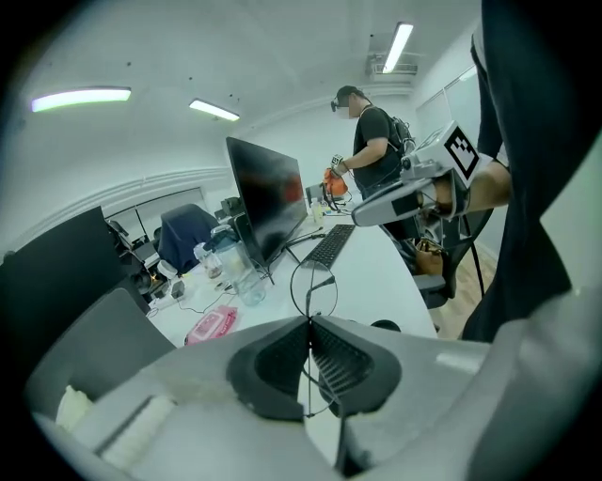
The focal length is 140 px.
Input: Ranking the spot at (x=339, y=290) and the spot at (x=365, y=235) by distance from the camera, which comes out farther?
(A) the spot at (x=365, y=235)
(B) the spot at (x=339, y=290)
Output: A
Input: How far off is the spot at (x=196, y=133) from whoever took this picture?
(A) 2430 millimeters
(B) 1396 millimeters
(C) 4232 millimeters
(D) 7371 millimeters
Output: A
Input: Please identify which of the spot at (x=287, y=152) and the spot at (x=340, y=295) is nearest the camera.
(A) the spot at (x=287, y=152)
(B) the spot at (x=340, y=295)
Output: B
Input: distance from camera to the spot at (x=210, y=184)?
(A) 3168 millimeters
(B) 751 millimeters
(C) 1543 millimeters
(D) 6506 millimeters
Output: A
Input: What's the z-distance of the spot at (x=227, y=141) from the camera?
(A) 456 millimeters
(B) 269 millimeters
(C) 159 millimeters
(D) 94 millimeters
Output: B
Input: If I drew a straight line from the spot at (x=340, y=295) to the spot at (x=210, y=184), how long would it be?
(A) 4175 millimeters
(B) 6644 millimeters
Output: A
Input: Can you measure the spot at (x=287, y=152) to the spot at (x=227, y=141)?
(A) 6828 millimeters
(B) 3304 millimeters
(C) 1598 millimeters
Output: B
